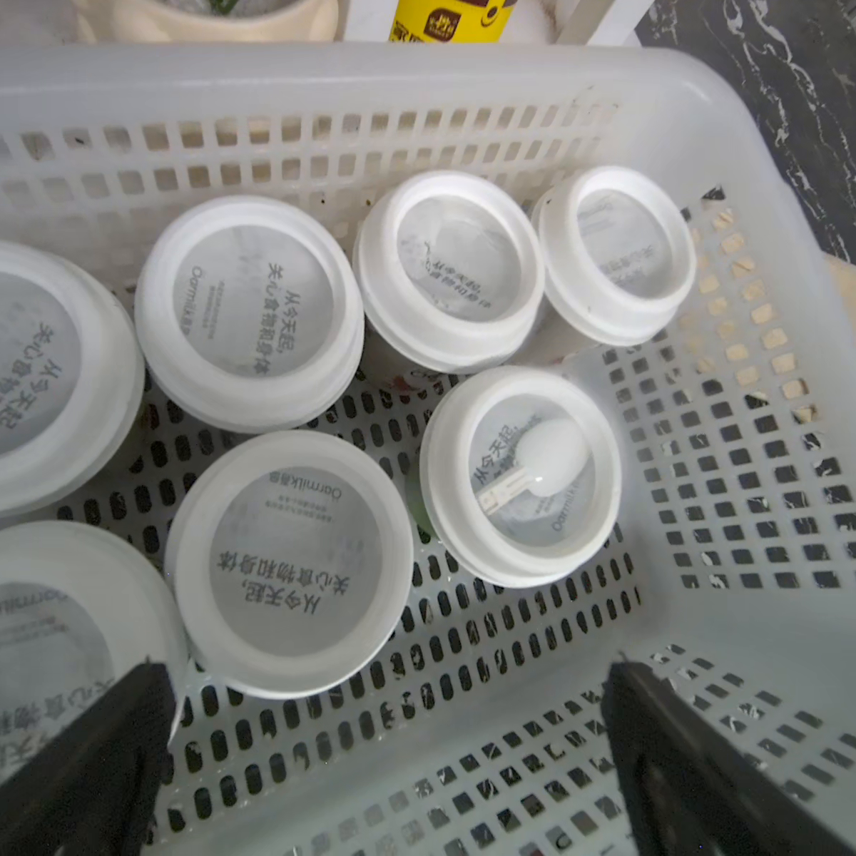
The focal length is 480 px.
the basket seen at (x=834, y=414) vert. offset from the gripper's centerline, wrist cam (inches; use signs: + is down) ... -0.2
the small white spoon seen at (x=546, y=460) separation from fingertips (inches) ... 3.8
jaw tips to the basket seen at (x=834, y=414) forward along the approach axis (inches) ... 4.0
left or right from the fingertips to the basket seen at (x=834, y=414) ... right
